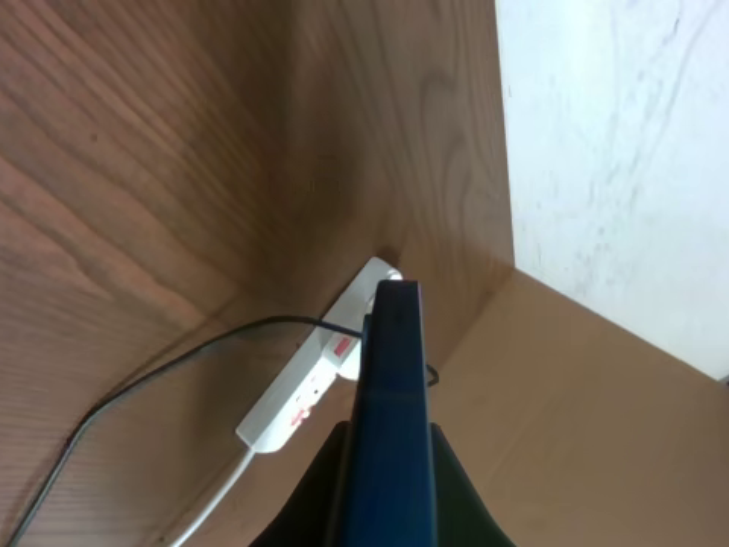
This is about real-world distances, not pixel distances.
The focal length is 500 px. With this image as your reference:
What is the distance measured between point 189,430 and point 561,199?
0.475 m

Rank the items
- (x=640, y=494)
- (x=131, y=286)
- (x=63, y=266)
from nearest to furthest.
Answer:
(x=63, y=266)
(x=131, y=286)
(x=640, y=494)

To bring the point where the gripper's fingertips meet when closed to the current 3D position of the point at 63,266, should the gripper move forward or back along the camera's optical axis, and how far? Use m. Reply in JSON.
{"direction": "forward", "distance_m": 0.150}

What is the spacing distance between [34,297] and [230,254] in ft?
0.363

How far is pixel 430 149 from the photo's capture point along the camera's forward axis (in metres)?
0.443

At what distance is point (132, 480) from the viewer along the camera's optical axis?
0.373m

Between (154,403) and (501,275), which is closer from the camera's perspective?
(154,403)

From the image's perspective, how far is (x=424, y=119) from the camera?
0.412m

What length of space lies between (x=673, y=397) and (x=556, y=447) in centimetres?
18.8

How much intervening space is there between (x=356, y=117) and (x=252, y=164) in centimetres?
8.9

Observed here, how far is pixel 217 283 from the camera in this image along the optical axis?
1.083 feet

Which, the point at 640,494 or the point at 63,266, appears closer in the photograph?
the point at 63,266

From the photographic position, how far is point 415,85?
1.231 ft

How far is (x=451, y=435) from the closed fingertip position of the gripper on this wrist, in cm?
73.8

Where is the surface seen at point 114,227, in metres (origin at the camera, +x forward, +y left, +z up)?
(0.254, 0.125, 0.023)

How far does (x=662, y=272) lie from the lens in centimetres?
56.6

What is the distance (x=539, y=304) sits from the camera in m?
0.835

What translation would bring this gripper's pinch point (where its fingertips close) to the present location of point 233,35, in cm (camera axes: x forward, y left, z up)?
(15.0, 6.9, 15.1)

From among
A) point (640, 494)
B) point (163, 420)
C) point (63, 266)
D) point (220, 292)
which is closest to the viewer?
point (63, 266)

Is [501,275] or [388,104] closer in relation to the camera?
[388,104]

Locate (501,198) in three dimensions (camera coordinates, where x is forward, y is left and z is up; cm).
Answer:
(64.6, -18.3, 10.0)

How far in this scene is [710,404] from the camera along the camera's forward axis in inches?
26.91

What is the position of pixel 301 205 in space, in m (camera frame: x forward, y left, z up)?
(0.353, 0.044, 0.048)

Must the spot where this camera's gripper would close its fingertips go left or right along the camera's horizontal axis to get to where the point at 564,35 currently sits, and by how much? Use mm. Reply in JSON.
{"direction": "right", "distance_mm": 154}

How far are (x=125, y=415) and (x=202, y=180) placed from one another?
168 millimetres

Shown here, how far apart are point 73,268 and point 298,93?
15.4 cm

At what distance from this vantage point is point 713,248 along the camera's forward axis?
0.468 m
